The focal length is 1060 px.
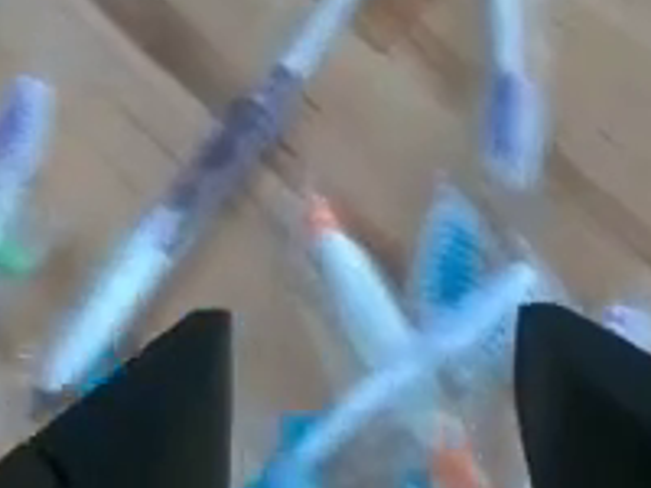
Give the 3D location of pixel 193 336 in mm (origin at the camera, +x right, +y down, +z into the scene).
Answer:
(-12, 8, 97)

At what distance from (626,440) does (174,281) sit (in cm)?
22.5

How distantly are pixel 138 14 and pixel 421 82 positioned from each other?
0.307 feet

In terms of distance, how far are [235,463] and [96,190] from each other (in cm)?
9.1

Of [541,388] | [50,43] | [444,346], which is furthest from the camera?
[50,43]

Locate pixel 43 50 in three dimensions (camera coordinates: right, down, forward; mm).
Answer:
(-89, -61, 326)

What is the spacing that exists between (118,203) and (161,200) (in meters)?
0.01

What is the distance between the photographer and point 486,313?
0.788 feet

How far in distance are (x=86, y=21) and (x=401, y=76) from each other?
0.11 metres

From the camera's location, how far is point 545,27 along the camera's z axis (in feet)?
0.90

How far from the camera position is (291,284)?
11.16 inches

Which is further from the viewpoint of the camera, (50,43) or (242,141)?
(50,43)

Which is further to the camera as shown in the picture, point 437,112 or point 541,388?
point 437,112

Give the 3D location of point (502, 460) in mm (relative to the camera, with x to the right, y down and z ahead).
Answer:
(41, 50, 252)

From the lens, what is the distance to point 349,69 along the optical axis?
0.950ft

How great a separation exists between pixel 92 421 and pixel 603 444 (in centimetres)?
3.9

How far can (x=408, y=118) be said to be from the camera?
28.1cm

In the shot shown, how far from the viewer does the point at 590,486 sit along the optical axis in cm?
8.8

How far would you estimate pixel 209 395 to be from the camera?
87 millimetres

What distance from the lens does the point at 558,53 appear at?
0.27 meters

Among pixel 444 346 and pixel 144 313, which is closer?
pixel 444 346

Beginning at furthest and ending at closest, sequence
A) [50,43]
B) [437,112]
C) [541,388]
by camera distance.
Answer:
[50,43] > [437,112] > [541,388]

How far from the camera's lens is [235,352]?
285mm
